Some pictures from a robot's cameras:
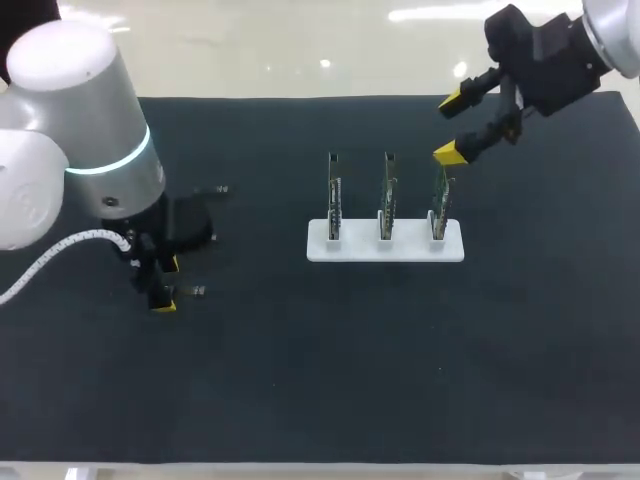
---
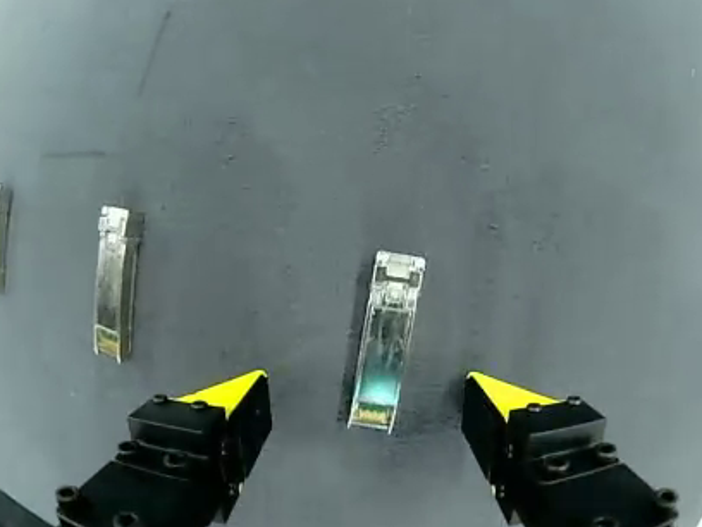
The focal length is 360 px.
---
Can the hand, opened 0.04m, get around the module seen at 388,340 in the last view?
Yes.
